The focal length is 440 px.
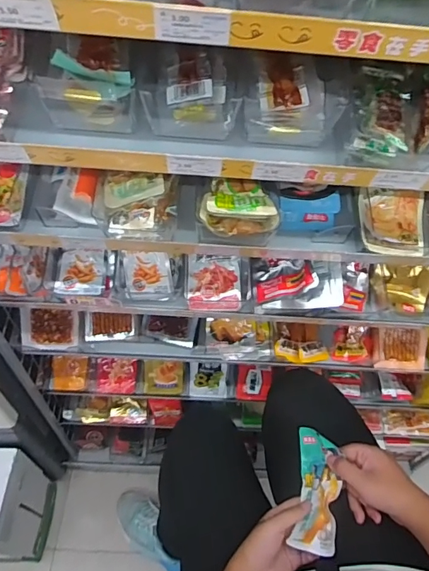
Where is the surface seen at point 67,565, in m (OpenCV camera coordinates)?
(-0.383, 0.730, 1.147)

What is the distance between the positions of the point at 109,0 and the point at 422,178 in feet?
1.04

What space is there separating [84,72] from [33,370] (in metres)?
0.63

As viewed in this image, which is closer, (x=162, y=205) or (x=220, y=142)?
(x=220, y=142)

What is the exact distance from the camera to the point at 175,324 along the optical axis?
76.0 centimetres

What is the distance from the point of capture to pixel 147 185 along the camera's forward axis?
19.47 inches

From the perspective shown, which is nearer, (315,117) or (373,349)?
(315,117)

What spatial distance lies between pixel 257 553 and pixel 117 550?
2.522 ft

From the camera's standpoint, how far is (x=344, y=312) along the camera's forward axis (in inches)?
24.96

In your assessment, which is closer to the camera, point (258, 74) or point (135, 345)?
point (258, 74)

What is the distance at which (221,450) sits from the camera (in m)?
0.82

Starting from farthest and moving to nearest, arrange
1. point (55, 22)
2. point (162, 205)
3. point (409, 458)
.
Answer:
point (409, 458)
point (162, 205)
point (55, 22)

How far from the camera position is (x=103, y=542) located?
119.7cm

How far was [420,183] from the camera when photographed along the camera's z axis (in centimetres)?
43.6

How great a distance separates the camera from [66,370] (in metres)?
0.91

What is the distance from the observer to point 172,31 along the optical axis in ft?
1.07

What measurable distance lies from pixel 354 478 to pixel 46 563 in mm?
927

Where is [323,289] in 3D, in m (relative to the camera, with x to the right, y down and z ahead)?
(0.146, 0.006, 0.590)

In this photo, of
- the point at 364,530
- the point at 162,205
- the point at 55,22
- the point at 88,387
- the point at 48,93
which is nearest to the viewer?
the point at 55,22

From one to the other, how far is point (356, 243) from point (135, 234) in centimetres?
26.5

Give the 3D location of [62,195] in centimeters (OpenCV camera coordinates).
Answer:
(-17.6, -10.4, 50.9)

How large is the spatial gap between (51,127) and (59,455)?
0.94 metres

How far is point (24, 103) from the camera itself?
0.43 m
